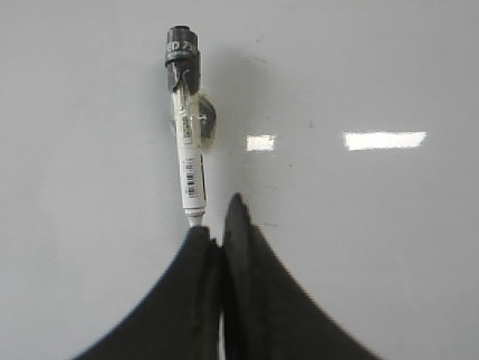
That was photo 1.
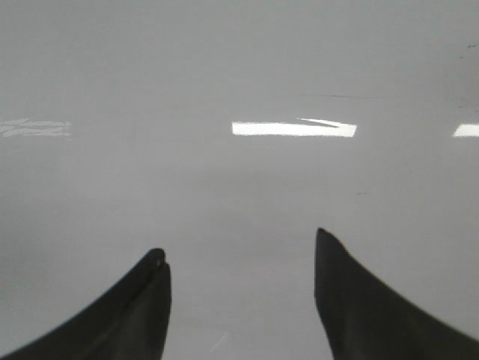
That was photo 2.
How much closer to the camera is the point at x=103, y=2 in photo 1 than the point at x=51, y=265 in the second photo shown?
6.0 centimetres
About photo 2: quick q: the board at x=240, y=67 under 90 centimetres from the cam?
yes
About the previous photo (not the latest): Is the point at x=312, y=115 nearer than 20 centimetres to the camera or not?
no
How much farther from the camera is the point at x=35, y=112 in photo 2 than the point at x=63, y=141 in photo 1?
5.3 centimetres
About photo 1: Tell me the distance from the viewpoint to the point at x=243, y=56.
about 35.9 centimetres
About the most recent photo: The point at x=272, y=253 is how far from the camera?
about 39.2 centimetres
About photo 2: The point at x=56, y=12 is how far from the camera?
about 39.2 centimetres
